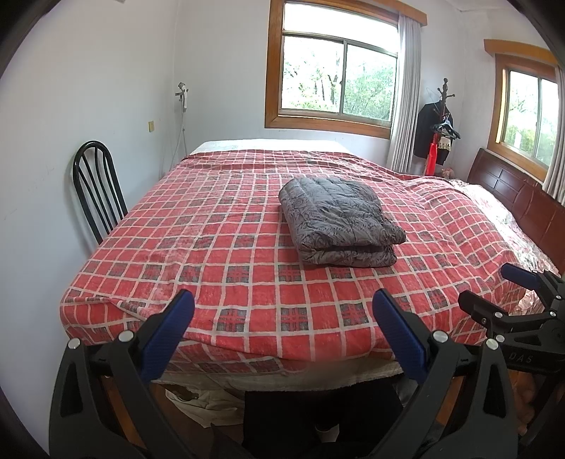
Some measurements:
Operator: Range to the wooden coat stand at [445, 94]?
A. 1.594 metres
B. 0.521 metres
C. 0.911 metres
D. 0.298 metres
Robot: A
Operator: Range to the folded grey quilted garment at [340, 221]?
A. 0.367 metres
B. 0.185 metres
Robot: A
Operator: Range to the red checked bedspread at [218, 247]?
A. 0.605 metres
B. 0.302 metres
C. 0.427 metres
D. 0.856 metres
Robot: C
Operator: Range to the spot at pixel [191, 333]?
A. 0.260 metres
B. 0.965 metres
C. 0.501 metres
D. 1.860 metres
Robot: A
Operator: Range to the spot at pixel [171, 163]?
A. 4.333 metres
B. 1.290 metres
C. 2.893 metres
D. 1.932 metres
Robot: D
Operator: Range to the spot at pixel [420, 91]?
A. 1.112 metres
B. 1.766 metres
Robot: B
